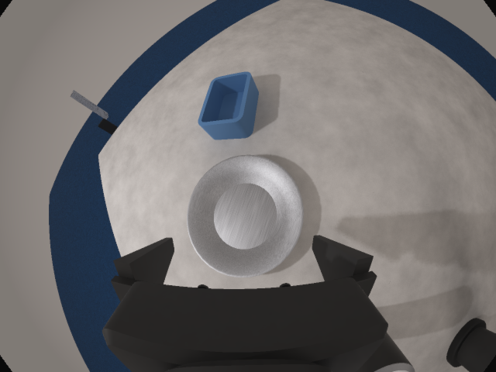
How far would the fingers have to move in a straight line to touch the tray located at (229,107)? Tell me briefly.
About 27.2cm.
gripper has to go right for point (367,78)? Return a boolean.
true
the 3d offset from hand to point (223,117) in hand frame
Tell me briefly.
Go 3.4cm left, 12.6cm up and 22.0cm forward.
If I'm the end effector, what's the offset to point (182,86) from my fingertips? Tell me briefly.
It needs 15.1cm left, 23.2cm up and 33.4cm forward.
Work out how far left or right the plate located at (245,216) is from the claw. Tell me briefly.
Probably 0.4cm right.
how far till the fingertips are even with the plate located at (245,216)
Tell me briefly.
The plate located at (245,216): 12.0cm.
Up or down in the image to point at point (367,78)? Tell me briefly.
It has to go up to point at point (367,78).
